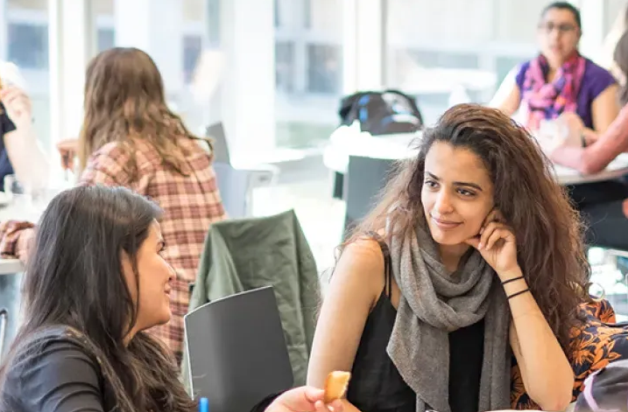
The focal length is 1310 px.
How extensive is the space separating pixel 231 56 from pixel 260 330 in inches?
186

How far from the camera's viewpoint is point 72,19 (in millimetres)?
6608

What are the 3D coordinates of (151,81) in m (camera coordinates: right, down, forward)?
(-0.53, -0.41, 4.27)

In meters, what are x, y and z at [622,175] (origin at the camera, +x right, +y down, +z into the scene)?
(1.35, -0.13, 5.73)

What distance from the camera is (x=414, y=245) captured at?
2.71m

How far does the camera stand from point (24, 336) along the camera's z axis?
2.19 meters

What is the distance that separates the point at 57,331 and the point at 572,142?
3.91m

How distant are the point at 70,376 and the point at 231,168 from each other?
3036mm

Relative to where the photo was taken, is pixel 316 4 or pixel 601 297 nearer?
pixel 601 297

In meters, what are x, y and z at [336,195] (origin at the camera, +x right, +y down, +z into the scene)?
(0.11, -0.05, 6.27)

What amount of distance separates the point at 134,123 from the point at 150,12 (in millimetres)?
2929

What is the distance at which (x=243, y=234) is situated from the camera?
360cm

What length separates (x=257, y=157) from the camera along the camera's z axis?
25.4 feet

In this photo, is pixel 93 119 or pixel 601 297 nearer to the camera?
pixel 601 297

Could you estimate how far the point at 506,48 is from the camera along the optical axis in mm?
9147

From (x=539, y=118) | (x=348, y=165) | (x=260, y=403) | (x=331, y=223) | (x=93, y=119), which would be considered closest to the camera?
(x=260, y=403)

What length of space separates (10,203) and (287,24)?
3474mm

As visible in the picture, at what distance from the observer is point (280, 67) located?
307 inches

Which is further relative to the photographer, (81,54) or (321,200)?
(321,200)

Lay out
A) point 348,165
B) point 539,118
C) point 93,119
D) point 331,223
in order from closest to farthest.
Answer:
1. point 93,119
2. point 348,165
3. point 539,118
4. point 331,223

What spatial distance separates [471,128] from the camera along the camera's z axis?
8.93 ft

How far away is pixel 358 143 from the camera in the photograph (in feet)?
19.8

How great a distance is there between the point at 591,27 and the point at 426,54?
147 cm
